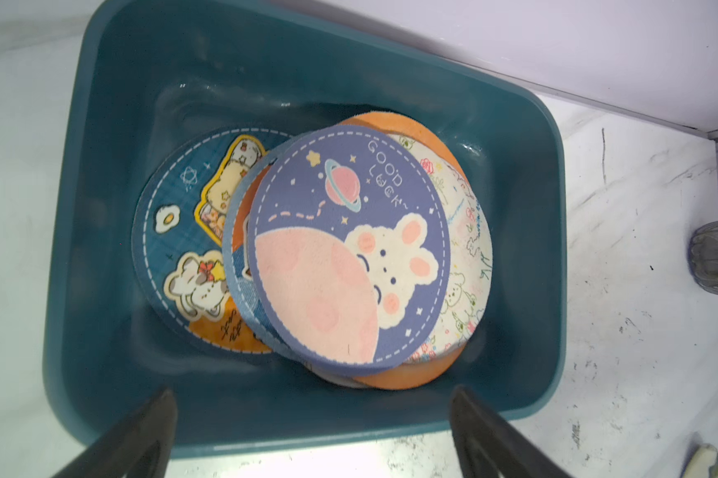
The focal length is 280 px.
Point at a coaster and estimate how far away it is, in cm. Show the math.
Position in the image: (349, 240)
Opposite edges: (313, 132), (387, 369)
Span in the image = sqrt((387 - 313)^2 + (369 - 132)^2) = 248 px
Physical span: about 17.7 cm
Depth = focal length * physical span / span in the image = 280 * 17.7 / 248 = 20.0 cm
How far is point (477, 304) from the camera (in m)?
0.260
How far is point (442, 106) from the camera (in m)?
0.243
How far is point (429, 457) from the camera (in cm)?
26.7
